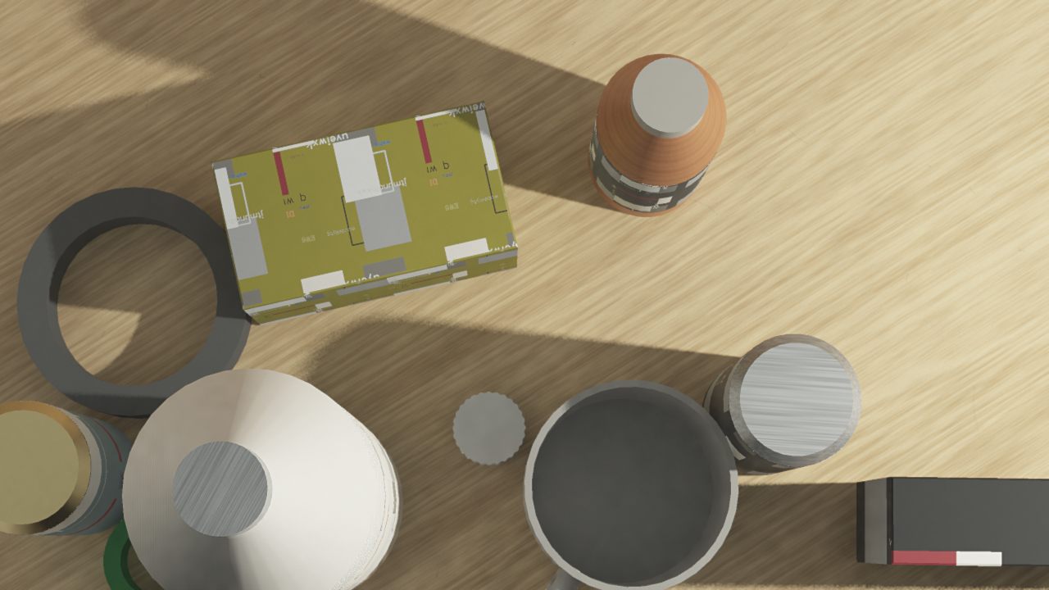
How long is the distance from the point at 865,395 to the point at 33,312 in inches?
14.85

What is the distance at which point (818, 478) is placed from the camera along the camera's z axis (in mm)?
1023

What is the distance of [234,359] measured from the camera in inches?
39.94

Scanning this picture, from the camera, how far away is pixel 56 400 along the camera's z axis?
3.359 ft

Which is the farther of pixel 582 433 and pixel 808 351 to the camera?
pixel 582 433

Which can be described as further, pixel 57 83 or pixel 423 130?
pixel 57 83

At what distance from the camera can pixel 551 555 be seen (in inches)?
36.76

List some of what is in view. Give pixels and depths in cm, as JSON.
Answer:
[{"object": "can", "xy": [59, 471], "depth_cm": 88.7}]

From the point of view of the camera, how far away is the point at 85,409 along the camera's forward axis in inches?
40.30

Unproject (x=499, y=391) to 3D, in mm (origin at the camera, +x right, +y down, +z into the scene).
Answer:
(-11, 44, 1026)

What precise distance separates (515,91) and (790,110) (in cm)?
12.8

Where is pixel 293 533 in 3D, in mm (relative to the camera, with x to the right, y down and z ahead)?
(-77, 80, 750)

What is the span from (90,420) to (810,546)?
12.82 inches

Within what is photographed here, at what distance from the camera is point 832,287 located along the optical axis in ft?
3.39

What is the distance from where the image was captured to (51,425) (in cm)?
88.9

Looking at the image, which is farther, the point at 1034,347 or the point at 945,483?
the point at 1034,347

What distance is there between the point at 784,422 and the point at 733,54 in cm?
22.2

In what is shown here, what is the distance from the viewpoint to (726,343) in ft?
3.38
